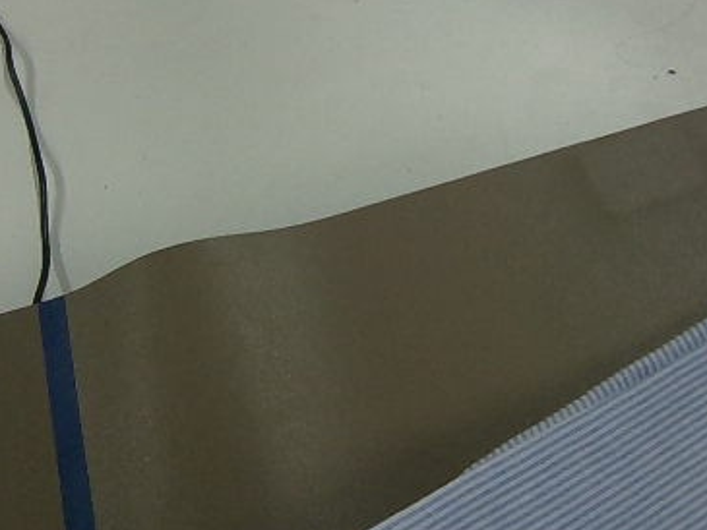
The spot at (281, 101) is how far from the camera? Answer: roughly 0.493 m
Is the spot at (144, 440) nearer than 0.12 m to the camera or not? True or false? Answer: false
